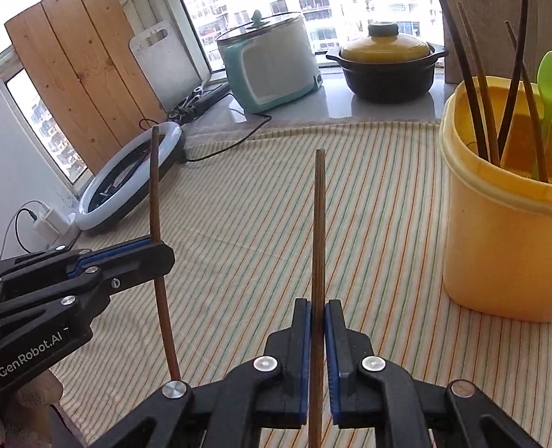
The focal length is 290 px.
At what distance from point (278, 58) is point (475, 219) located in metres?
0.424

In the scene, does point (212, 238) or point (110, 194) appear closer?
point (212, 238)

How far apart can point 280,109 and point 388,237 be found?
1.067ft

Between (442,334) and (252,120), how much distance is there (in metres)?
0.428

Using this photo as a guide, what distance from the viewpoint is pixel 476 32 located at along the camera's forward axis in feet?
1.014

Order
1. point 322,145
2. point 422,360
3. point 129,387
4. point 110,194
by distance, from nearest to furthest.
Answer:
1. point 422,360
2. point 129,387
3. point 322,145
4. point 110,194

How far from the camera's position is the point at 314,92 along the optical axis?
0.486m

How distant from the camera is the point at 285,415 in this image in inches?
2.50

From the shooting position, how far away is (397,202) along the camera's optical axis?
10.35 inches

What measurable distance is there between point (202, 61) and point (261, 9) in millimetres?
216

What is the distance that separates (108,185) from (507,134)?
59.8 centimetres

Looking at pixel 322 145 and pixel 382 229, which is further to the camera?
pixel 322 145

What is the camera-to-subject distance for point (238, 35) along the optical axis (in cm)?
39.8

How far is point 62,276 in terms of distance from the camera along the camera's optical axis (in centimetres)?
13.1

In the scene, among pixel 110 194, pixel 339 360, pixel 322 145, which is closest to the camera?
pixel 339 360

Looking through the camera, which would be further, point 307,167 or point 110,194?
point 110,194

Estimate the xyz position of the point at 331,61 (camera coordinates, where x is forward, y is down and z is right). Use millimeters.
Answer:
(544, -345, 109)

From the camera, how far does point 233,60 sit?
1.320ft

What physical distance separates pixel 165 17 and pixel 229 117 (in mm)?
378

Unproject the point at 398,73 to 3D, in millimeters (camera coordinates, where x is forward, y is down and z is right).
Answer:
(347, -215, 166)

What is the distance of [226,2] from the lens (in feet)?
1.811

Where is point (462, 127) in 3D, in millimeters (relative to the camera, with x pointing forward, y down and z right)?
(139, -58, 108)

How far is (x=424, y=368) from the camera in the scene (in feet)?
0.539
